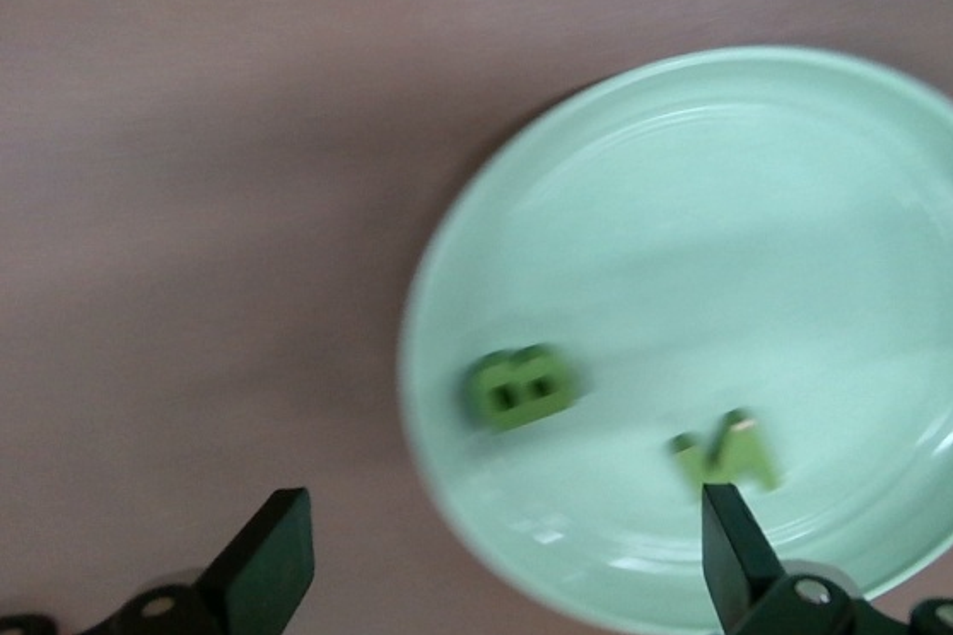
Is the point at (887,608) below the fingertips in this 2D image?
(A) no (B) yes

B

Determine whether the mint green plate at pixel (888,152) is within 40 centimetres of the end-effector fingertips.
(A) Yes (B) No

A

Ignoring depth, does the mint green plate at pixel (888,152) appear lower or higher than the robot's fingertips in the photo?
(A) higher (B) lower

A

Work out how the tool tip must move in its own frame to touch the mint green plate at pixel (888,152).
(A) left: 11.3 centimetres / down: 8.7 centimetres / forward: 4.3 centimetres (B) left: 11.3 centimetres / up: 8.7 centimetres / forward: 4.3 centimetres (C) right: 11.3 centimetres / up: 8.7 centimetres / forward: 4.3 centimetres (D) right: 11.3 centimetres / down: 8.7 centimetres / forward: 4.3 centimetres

C

